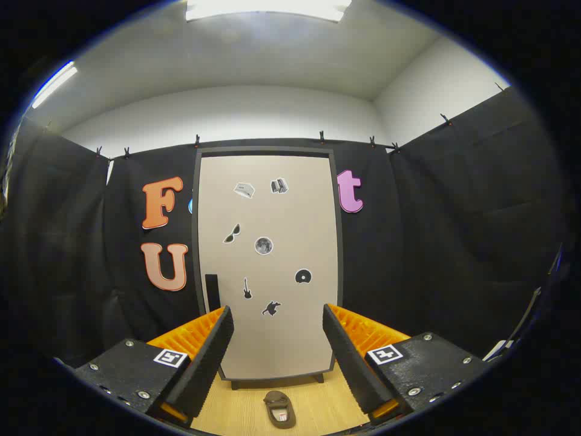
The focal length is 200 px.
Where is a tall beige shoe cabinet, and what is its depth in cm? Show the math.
Position in the image: (270, 260)
Edge pixels: (198, 265), (339, 262)
Apparent span = √((339 - 198)² + (265 - 262)²) = 141 px
Actual span ≈ 33.4 cm
Depth = focal length · actual span / apparent span = 200 · 33.4 / 141 = 47.4 cm
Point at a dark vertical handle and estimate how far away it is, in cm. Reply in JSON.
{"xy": [212, 292], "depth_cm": 40.7}
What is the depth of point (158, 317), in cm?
84.7
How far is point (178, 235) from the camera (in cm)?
90.6
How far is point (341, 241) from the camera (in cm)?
46.2
